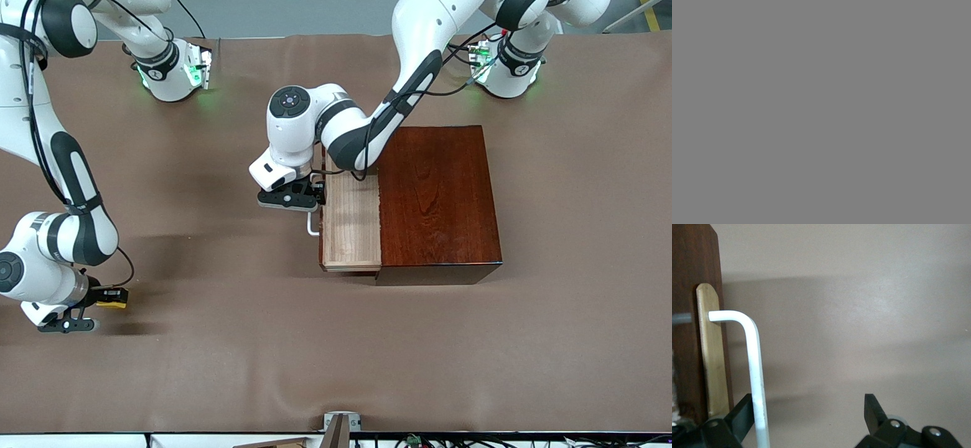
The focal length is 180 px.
The lateral shift required before the jaws line up with the handle at (752, 359) is 4 cm left.
The distance between the lens and the handle at (752, 359) is 13 cm.
